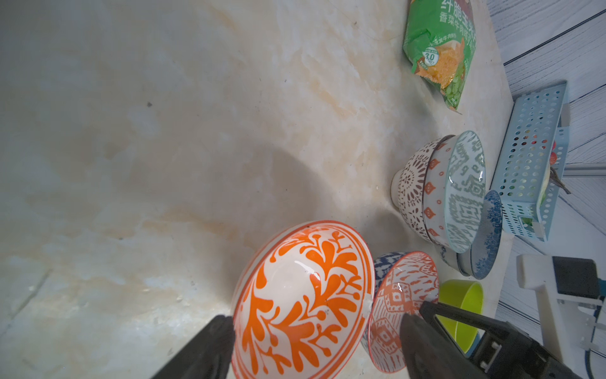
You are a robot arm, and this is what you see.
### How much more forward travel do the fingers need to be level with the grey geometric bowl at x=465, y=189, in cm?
about 17.5 cm

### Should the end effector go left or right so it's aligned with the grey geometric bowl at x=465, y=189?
right

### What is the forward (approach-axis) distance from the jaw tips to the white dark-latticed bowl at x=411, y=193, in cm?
about 13.1 cm

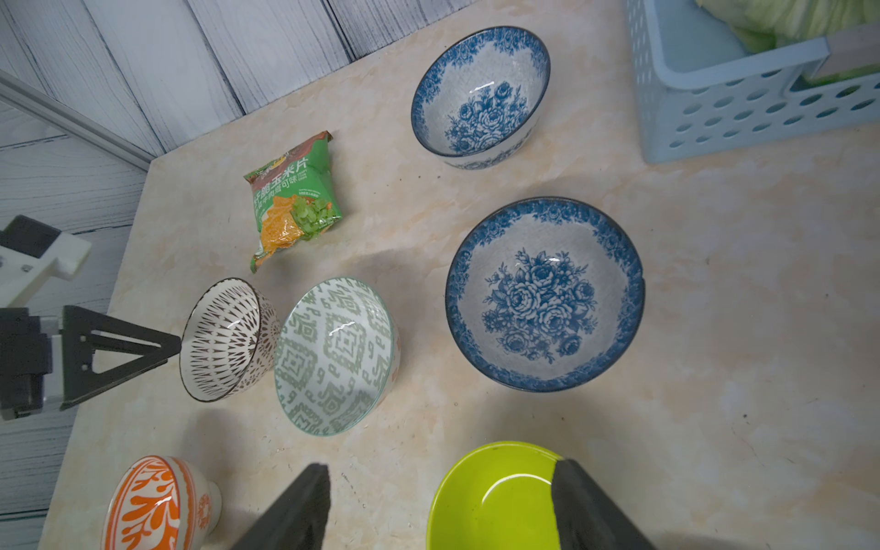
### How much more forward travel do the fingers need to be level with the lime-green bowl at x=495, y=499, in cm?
about 6.6 cm

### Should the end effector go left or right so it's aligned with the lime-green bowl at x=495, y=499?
right

